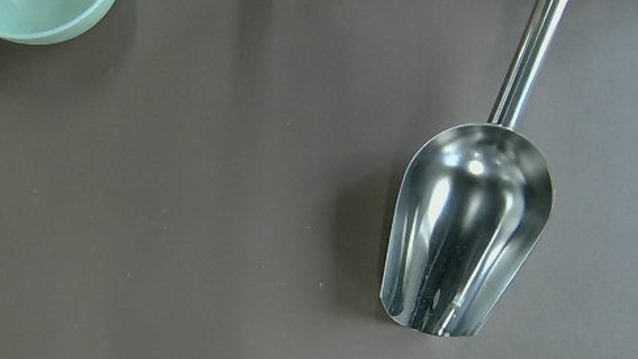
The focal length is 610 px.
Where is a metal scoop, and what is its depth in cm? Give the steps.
Position in the image: (465, 233)
Edges: (441, 132), (552, 199)
Size in the image = sqrt((552 - 441)^2 + (199 - 132)^2) = 130 px
Physical size: about 8.3 cm
Distance from the camera = focal length * physical size / size in the image = 610 * 8.3 / 130 = 38.9 cm
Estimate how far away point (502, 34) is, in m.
0.443
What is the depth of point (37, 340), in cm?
44.4
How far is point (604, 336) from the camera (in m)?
0.422
